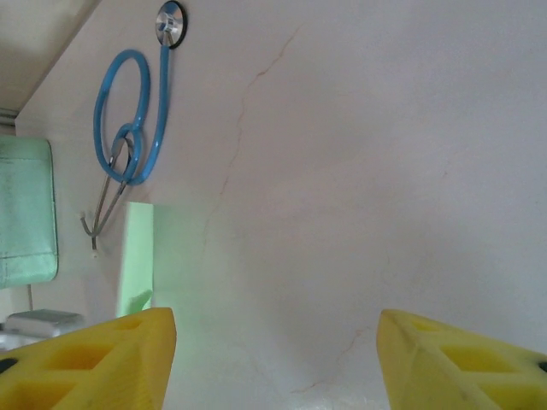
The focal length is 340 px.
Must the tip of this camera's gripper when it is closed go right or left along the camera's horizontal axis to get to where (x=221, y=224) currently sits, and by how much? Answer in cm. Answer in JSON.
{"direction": "left", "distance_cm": 4.7}

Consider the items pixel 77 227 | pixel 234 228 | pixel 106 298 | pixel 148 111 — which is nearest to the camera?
pixel 234 228

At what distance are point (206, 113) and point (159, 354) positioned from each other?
10.55 inches

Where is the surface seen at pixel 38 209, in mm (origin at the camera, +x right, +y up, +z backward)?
(-383, -8, -547)

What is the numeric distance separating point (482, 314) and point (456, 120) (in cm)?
10.7

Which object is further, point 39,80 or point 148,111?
point 39,80

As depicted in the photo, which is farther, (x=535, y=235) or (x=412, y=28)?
(x=412, y=28)

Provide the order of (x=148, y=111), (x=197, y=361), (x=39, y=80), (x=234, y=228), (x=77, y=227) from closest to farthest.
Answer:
(x=234, y=228)
(x=197, y=361)
(x=148, y=111)
(x=77, y=227)
(x=39, y=80)

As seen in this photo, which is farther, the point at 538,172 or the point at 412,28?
the point at 412,28

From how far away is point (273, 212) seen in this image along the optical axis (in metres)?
0.269

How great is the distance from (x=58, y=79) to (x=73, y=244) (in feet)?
0.907

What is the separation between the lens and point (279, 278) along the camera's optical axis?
0.266 m

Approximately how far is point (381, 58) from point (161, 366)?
209mm

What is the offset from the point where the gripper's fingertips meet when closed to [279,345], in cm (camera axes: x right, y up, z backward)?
(0.5, -7.8, -17.3)

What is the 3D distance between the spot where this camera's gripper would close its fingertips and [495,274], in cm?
14.3

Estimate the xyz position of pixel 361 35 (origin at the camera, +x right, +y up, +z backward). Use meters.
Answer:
(0.059, 0.112, -0.220)

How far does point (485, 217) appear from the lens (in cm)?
17.8

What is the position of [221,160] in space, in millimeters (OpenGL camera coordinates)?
(-45, 41, -306)

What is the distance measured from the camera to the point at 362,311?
22.3 centimetres

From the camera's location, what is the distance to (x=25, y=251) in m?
0.528

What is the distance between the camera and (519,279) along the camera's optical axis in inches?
6.67

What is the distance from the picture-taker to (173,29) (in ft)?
1.109

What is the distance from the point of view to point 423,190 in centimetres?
19.8

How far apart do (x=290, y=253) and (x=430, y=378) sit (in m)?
0.196

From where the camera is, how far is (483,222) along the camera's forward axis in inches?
7.04

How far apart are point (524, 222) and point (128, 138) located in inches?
15.43

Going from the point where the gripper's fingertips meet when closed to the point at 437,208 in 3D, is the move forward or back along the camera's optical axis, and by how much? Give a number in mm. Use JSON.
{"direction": "forward", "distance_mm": 99}
